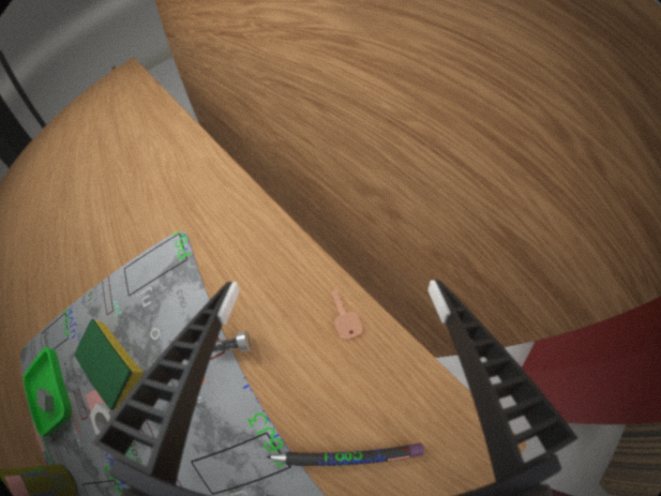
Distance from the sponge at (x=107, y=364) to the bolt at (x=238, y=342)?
about 6.2 inches
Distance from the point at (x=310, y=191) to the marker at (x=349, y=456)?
about 24.4 inches
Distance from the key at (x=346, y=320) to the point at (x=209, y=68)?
about 35.2 inches
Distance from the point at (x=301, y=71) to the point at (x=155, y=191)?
about 12.1 inches
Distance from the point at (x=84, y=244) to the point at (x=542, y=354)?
about 59.9 inches
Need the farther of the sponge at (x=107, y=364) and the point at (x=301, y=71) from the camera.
the point at (x=301, y=71)
